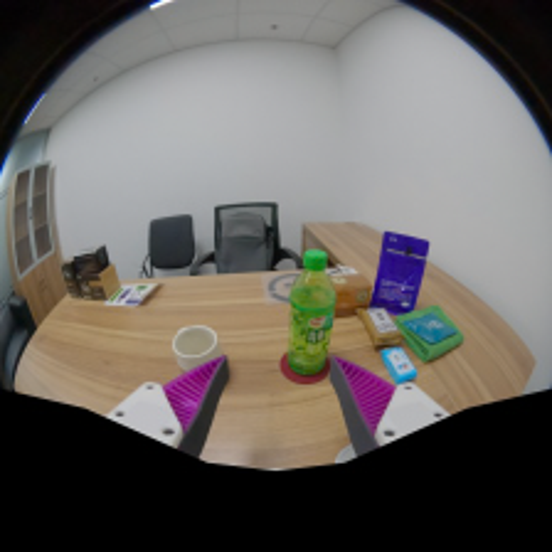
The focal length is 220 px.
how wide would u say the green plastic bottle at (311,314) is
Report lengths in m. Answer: 0.06 meters.
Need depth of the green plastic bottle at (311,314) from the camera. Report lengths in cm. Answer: 28 centimeters.
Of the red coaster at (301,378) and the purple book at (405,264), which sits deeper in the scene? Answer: The purple book.
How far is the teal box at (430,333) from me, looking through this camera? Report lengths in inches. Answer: 14 inches.
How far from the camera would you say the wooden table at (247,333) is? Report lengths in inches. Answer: 17 inches.
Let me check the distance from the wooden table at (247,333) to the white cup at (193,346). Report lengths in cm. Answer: 13 centimeters.
